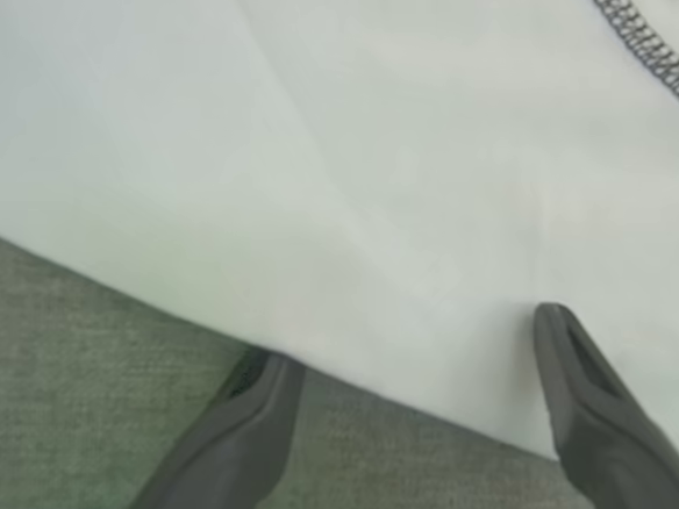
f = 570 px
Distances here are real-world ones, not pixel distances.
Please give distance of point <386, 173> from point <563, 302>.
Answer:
46 mm
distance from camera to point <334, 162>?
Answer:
111 mm
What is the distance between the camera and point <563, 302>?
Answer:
115 mm
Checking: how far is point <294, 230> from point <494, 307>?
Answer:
42 mm
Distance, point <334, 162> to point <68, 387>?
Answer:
61 mm
